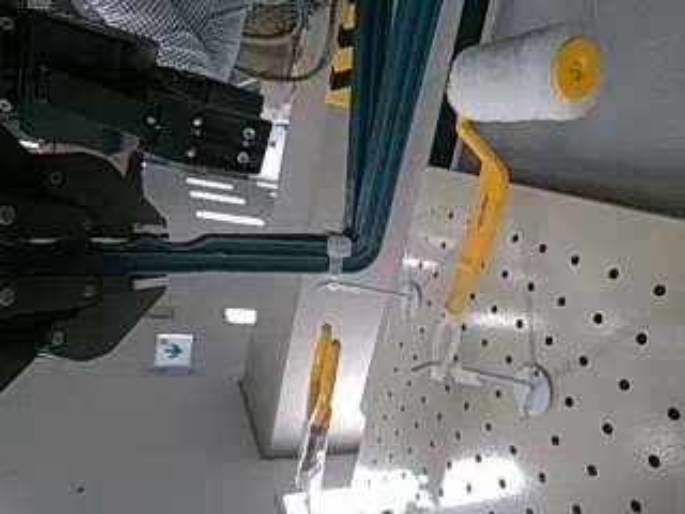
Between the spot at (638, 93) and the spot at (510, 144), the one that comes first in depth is the spot at (638, 93).
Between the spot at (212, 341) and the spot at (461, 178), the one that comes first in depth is the spot at (461, 178).
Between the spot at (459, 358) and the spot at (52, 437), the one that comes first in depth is the spot at (459, 358).
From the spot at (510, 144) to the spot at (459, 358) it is 197 millimeters.
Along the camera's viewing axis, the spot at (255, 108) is 331 millimeters out.
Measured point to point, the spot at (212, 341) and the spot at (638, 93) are 3397 millimeters apart.
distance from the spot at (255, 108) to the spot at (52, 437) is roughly 2754 millimeters
